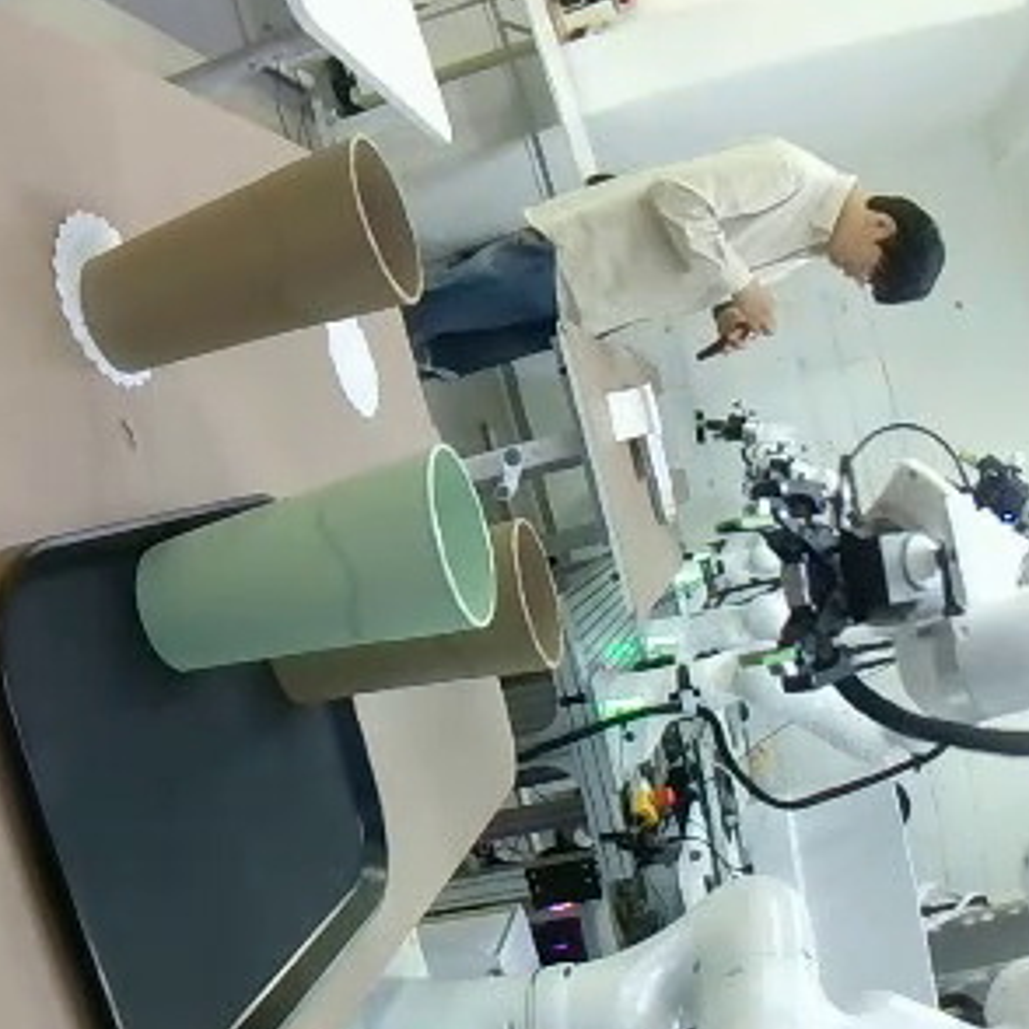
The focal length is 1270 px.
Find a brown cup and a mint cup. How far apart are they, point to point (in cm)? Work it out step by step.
Brown cup: pixel (309, 246), depth ≈ 55.8 cm
Mint cup: pixel (379, 558), depth ≈ 54.9 cm
Difference across the image ≈ 14.8 cm
Depth difference = 55.8 − 54.9 = 0.9 cm
Straight-line distance = √(difference across the image² + depth difference²) = √(14.8² + 0.9²) = 14.8 cm
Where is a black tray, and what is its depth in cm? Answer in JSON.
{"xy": [197, 806], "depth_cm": 62.0}
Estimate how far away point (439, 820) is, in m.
0.955
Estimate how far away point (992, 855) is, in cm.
501.2
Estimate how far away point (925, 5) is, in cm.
343.0
